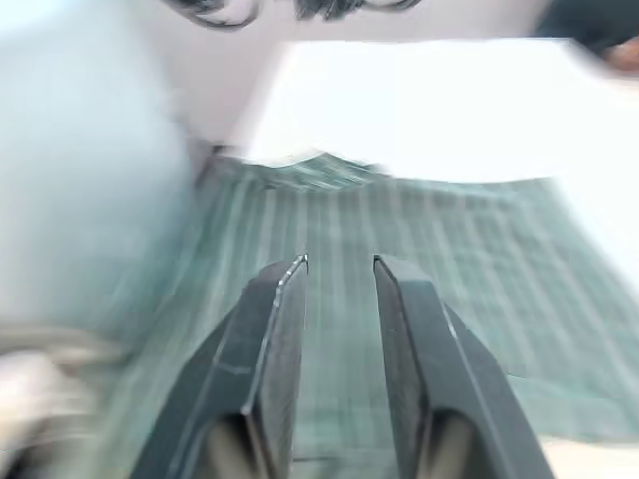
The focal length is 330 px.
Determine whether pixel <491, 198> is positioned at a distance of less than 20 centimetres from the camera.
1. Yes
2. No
2. No
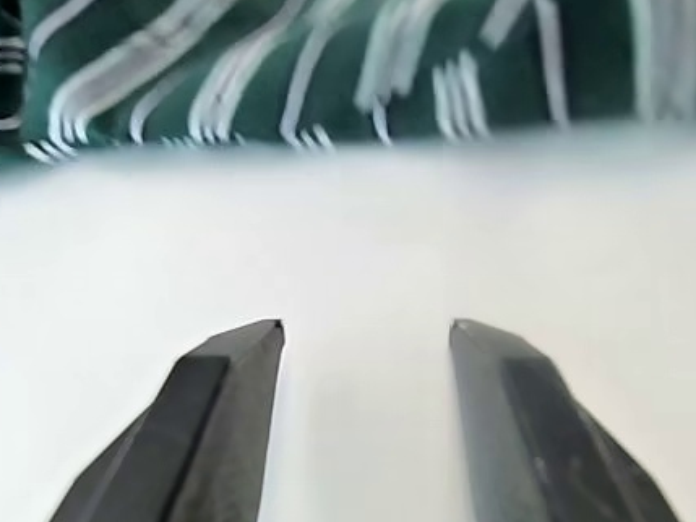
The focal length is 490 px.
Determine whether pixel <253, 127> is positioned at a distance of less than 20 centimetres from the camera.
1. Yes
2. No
1. Yes
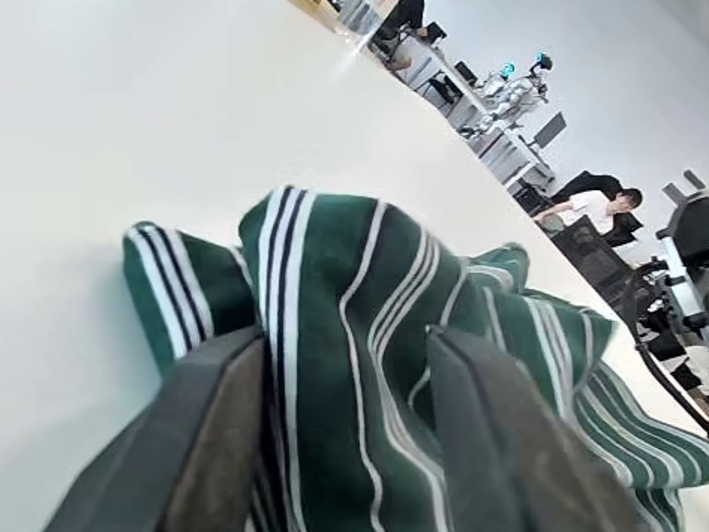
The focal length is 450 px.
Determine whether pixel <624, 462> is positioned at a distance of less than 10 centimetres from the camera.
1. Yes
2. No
2. No
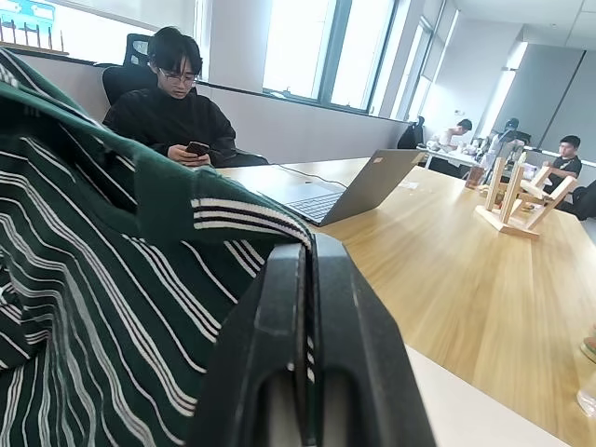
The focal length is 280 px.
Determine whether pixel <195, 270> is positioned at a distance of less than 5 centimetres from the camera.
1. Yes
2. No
2. No
